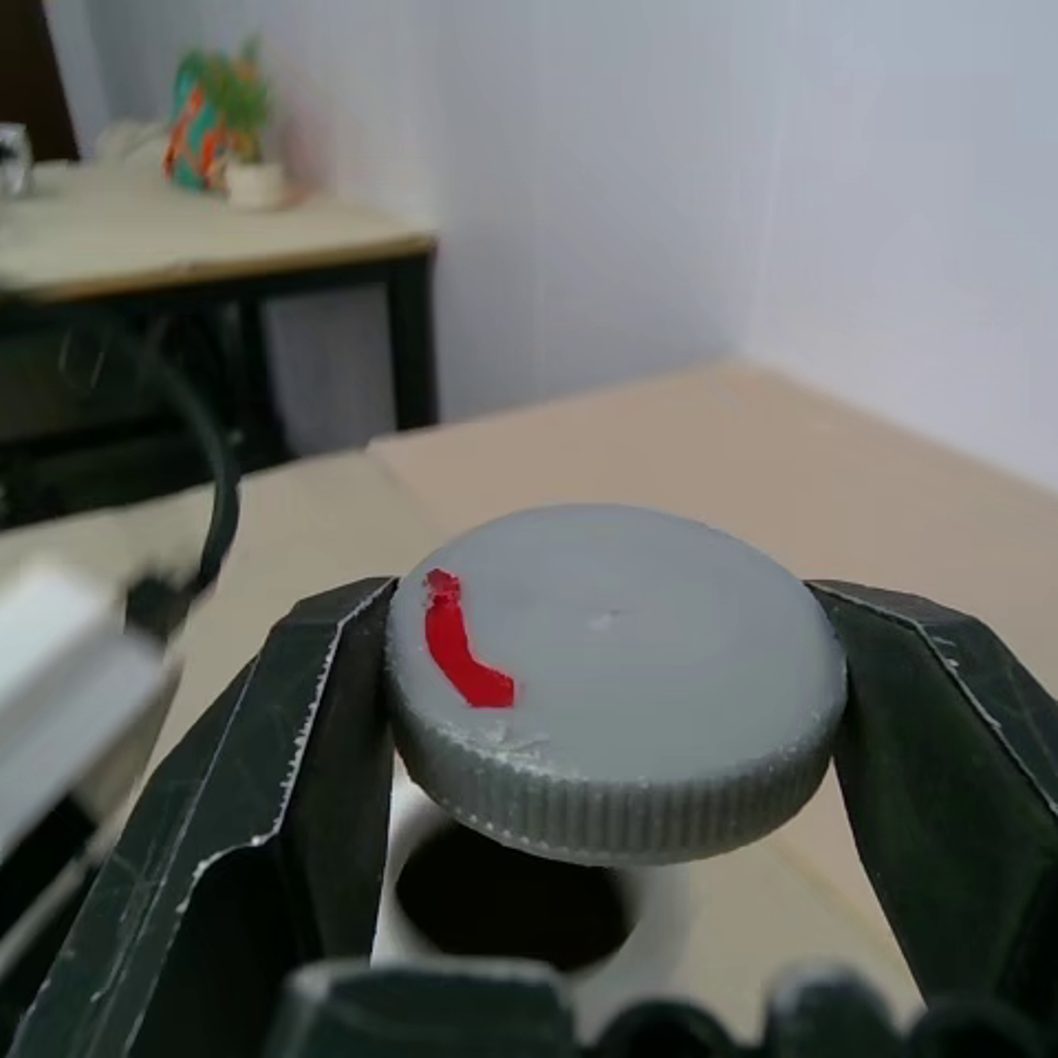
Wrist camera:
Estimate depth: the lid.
roughly 81 mm
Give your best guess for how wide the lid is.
roughly 44 mm
